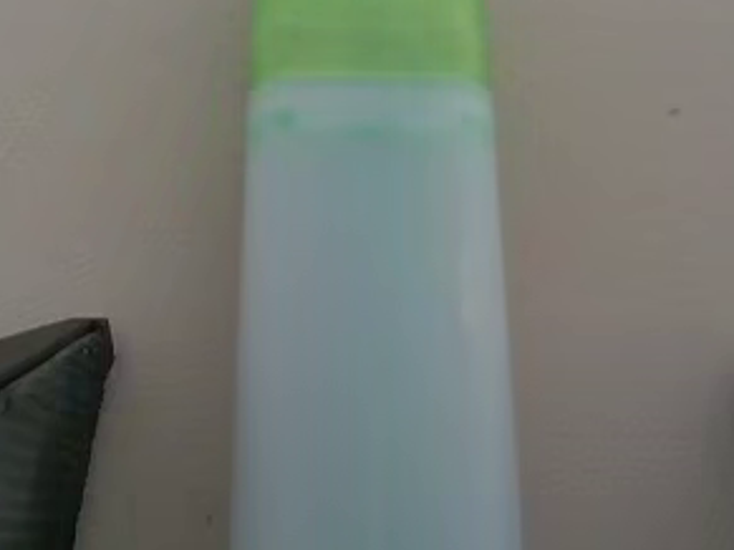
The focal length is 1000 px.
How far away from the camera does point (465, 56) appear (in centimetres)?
9.3

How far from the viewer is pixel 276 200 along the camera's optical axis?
88mm

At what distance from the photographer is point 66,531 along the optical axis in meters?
0.085

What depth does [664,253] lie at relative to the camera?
0.340ft

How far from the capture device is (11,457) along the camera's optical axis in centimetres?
7.3

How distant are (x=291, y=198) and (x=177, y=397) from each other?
24 millimetres

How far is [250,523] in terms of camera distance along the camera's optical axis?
0.256ft

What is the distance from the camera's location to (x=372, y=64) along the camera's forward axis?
9.2 centimetres

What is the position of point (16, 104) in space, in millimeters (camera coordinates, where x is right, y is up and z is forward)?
(-40, 19, 114)

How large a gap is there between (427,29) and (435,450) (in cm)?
3.9

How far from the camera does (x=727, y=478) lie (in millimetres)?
94

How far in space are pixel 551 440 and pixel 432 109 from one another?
1.31 inches

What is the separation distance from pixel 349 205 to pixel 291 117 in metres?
0.010

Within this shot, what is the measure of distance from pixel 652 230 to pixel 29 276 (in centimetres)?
6.5

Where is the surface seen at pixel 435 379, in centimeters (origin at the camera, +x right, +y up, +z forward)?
(0.6, -0.9, 8.1)

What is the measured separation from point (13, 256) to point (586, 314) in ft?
0.196

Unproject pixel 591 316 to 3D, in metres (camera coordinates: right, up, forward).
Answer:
(0.023, -0.004, 0.101)

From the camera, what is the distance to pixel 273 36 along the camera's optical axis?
94 mm
